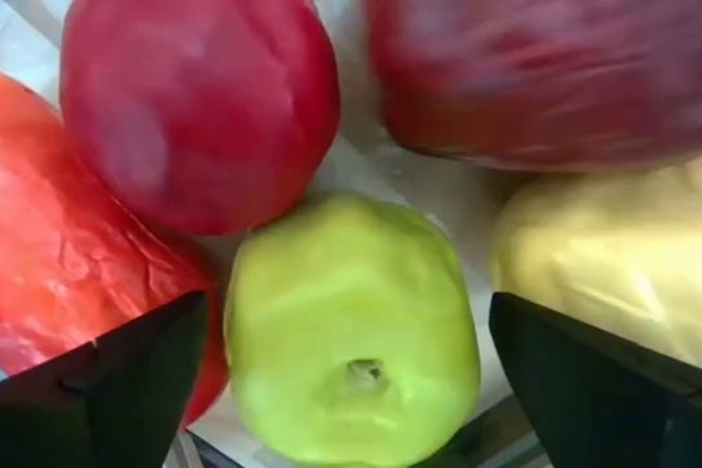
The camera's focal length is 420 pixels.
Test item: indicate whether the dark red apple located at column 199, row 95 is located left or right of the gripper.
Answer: Left.
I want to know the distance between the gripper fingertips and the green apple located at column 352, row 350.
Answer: About 17 millimeters.
